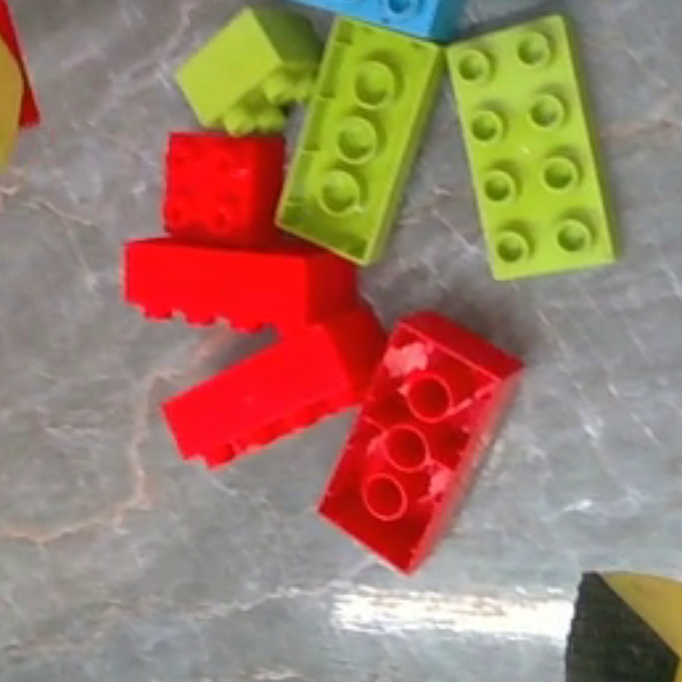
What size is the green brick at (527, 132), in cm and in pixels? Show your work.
Physical size ≈ 6.3 cm
Opposite edges: (506, 30), (557, 271)
Size in pixels = √((557 - 506)² + (271 - 30)²) = 246 px
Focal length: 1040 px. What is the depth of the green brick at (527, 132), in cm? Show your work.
Distance = focal length · physical size / size in pixels = 1040 · 6.3 / 246 = 26.6 cm
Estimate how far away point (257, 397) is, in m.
0.293
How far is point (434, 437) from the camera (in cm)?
27.5
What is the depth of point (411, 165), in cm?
29.3
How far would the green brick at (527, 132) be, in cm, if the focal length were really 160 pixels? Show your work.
Distance = focal length · physical size / size in pixels = 160 · 6.3 / 246 = 4.1 cm
